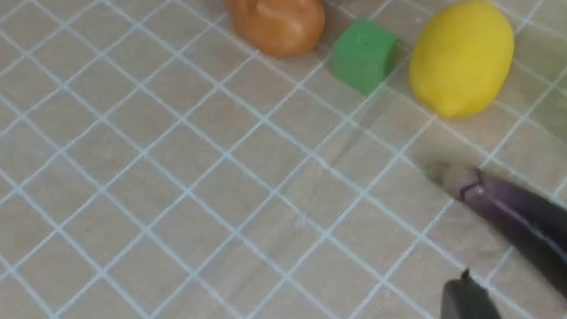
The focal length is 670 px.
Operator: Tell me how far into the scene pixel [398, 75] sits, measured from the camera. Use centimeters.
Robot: It's about 51.6 centimeters away.
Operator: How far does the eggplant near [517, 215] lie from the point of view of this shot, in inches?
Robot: Roughly 16.5 inches.
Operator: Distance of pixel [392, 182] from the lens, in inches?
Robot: The camera is 18.5 inches from pixel [392, 182].
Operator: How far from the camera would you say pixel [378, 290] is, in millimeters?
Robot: 429 millimeters.
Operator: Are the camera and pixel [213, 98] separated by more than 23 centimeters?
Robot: yes
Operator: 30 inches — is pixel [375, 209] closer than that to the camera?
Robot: yes
